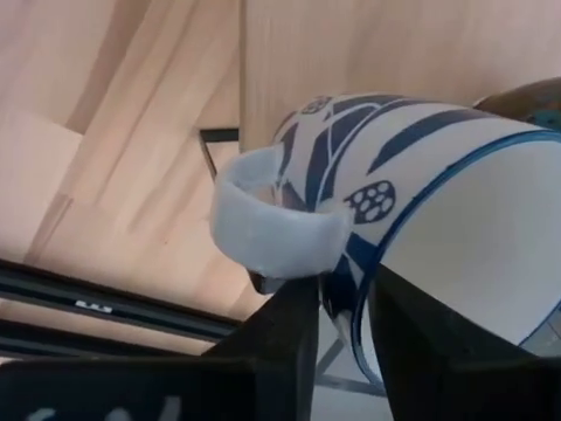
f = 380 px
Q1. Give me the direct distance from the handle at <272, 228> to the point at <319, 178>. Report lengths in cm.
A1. about 2.8cm

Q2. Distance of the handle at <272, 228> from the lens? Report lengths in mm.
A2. about 99mm

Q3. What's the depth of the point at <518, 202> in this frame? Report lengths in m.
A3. about 0.120m

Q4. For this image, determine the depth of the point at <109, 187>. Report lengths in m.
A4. about 0.309m

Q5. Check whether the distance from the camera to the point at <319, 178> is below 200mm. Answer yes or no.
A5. yes

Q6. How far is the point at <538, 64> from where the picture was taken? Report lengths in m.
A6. about 0.216m

